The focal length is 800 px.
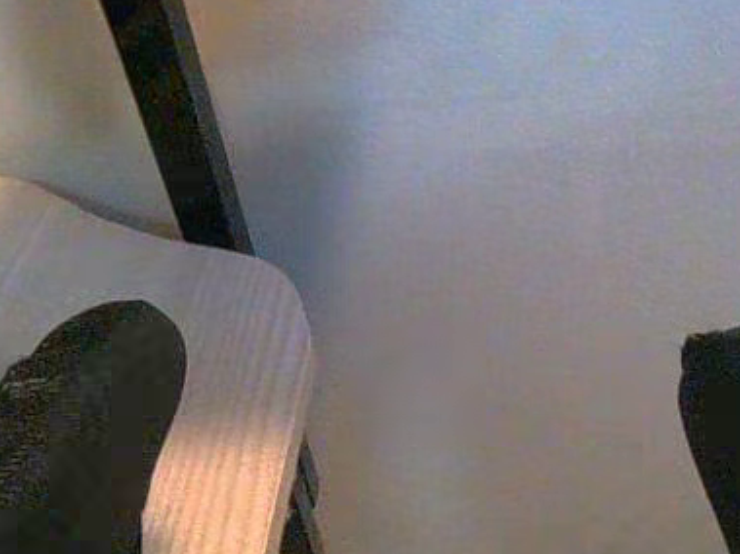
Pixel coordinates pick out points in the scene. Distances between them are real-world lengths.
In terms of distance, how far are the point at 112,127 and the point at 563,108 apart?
0.187 metres

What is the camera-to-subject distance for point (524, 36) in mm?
300

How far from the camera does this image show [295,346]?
260mm

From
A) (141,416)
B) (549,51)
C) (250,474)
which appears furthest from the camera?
(549,51)

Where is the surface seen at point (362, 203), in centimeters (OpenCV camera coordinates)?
(-0.3, -3.3, 36.4)

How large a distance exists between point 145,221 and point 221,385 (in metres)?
0.147

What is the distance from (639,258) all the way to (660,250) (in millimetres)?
10

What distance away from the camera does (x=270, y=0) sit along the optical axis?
29.9 cm

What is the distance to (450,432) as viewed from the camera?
0.484 meters

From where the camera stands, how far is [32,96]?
33.0cm

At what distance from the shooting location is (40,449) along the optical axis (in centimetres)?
6.8

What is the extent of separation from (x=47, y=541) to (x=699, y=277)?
0.359 metres

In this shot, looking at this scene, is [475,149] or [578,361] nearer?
[475,149]

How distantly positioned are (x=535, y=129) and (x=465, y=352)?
14.5 cm

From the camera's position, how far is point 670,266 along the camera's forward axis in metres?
0.372

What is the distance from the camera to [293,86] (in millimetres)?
323

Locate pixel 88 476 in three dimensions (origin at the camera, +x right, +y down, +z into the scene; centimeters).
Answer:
(-2.6, 1.8, 7.2)

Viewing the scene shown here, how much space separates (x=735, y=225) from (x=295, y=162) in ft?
0.642

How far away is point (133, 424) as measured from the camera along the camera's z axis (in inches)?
3.32

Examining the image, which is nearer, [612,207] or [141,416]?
[141,416]

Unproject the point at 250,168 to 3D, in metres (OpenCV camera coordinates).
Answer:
(-0.053, -0.048, 0.354)

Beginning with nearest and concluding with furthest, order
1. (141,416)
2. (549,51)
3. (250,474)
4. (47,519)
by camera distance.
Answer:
1. (47,519)
2. (141,416)
3. (250,474)
4. (549,51)

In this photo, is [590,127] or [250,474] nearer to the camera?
[250,474]
